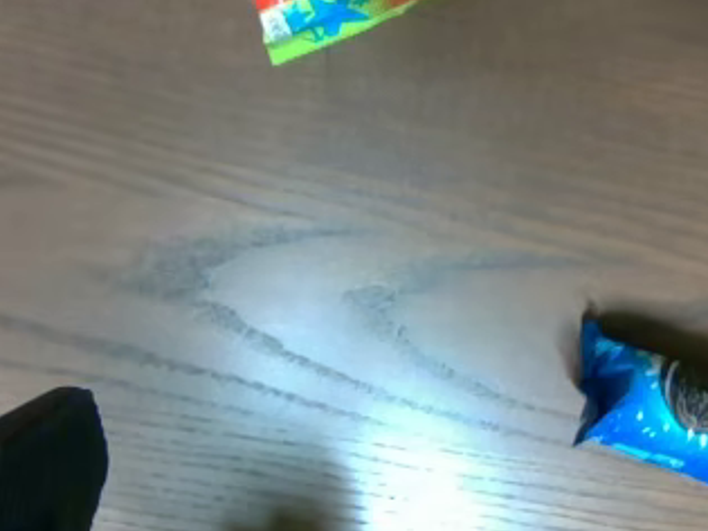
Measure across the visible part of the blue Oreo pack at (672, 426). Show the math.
Physical span ≈ 4.2 cm
Edge pixels: (660, 464), (691, 370)
Span in pixels = √((691 - 660)² + (464 - 370)²) = 99 px
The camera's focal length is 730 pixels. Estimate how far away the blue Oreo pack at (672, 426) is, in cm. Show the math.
Distance from the camera = focal length · physical span / span in pixels = 730 · 4.2 / 99 = 31.0 cm
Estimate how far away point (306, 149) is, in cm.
32.9
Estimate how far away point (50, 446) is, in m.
0.09
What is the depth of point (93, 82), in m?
0.33
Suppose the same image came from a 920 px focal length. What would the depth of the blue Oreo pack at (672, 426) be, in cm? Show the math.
Distance from the camera = focal length · physical span / span in pixels = 920 · 4.2 / 99 = 39.0 cm
